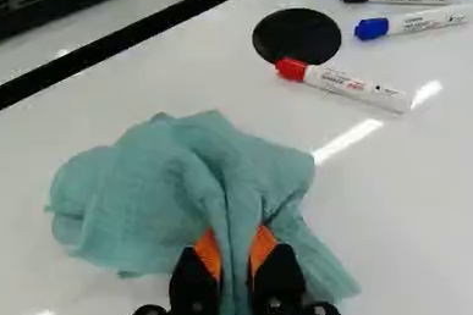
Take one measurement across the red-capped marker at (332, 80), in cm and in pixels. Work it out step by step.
Physical size ≈ 12.1 cm
Endpoints: (275, 63), (410, 104)
Size in the image = √((410 − 275)² + (104 − 63)²) = 141 px
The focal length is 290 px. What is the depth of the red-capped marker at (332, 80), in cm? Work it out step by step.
Distance from the camera = focal length × physical size ÷ size in the image = 290 × 12.1 ÷ 141 = 24.9 cm
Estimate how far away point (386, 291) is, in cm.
19.1
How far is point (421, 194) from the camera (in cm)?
21.8
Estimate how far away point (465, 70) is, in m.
0.266
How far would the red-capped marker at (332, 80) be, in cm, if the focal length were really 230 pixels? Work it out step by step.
Distance from the camera = focal length × physical size ÷ size in the image = 230 × 12.1 ÷ 141 = 19.7 cm
